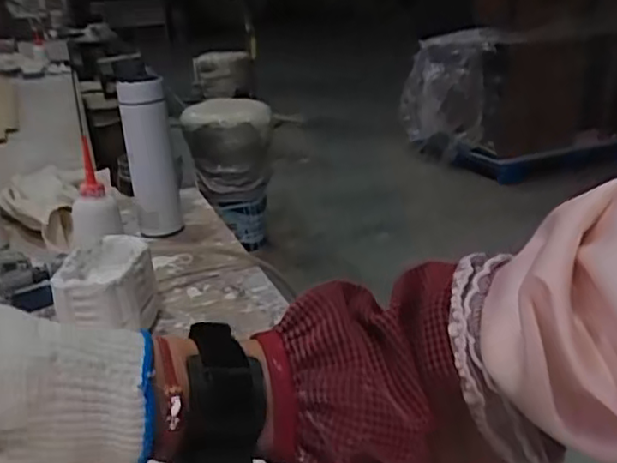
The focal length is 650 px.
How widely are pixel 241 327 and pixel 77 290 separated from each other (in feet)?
0.58

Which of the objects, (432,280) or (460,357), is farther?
(432,280)

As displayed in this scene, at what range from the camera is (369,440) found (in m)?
0.27

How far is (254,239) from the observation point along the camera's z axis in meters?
2.75

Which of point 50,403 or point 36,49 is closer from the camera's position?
point 50,403

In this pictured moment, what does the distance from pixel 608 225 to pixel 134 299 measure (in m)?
0.49

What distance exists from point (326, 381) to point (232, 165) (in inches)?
94.09

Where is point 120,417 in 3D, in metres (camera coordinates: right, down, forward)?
(-0.075, 0.074, 0.261)

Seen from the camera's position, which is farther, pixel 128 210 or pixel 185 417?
pixel 128 210

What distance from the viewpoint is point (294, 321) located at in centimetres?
31.4

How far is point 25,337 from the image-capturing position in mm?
250

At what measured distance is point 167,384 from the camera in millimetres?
273

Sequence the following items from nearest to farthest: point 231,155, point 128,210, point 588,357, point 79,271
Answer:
point 588,357, point 79,271, point 128,210, point 231,155

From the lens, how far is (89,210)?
2.669ft

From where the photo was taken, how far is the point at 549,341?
0.847 feet

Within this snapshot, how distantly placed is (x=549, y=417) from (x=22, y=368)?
0.21m

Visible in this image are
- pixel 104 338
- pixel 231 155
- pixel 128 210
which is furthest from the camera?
pixel 231 155

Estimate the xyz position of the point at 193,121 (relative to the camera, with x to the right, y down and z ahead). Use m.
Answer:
(-0.444, -0.424, 2.514)

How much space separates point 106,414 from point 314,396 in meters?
0.09

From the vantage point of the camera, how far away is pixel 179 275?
81.5 centimetres

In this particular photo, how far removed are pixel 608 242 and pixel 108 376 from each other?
0.660ft

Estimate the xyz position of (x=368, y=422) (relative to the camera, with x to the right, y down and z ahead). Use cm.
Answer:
(2.5, 8.0, 27.3)

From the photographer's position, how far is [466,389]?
0.29 m
